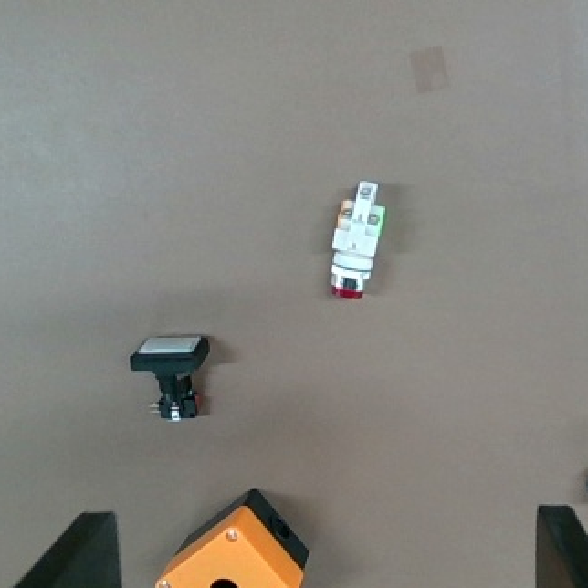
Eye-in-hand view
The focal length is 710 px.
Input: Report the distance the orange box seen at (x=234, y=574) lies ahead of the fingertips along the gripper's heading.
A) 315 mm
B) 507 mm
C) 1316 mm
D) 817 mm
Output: A) 315 mm
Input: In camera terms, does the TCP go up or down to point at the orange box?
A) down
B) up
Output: A) down
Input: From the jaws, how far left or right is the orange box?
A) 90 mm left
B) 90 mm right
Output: A) 90 mm left
